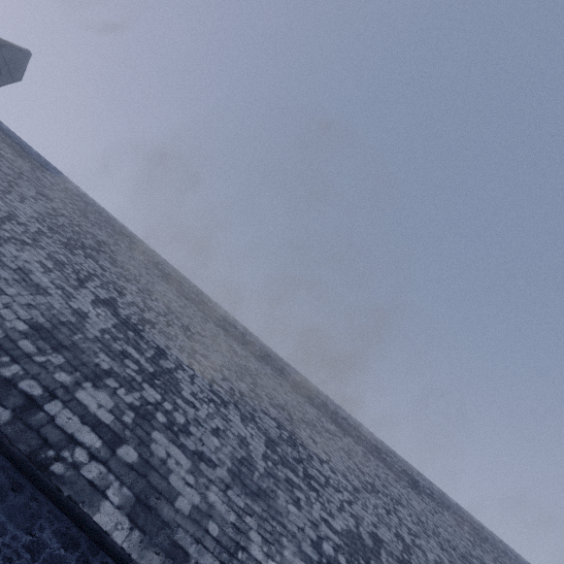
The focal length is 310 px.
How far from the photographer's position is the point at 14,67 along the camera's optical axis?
51.7 feet

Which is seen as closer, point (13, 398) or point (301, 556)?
point (13, 398)

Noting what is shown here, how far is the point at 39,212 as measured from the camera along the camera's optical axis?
31.8ft

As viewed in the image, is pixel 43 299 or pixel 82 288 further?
pixel 82 288

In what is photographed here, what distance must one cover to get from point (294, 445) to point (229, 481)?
3.04 metres

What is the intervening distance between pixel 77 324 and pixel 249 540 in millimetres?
5483

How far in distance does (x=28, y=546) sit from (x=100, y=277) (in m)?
6.57

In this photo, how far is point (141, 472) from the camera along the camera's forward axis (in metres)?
5.00

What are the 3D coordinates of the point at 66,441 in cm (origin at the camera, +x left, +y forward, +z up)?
(328, 462, -242)

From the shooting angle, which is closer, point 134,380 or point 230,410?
point 134,380

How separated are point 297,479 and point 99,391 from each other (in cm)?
502

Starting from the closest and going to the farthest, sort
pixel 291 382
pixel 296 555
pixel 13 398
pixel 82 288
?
pixel 13 398
pixel 296 555
pixel 82 288
pixel 291 382

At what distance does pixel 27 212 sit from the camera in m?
9.21

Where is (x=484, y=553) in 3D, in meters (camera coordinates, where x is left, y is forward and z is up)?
(-6.91, 10.72, -9.29)

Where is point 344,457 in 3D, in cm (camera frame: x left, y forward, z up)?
(-197, 995, -563)

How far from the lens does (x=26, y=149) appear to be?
1338cm

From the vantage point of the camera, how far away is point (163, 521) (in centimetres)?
461

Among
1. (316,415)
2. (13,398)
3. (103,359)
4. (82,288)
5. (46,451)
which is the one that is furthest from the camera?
(316,415)

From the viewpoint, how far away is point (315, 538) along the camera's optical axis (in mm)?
6323

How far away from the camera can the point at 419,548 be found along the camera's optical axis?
8.43 metres

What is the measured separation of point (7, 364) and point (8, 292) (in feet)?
6.50

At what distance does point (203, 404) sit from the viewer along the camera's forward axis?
7476 mm

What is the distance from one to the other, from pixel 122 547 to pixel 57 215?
10246 millimetres
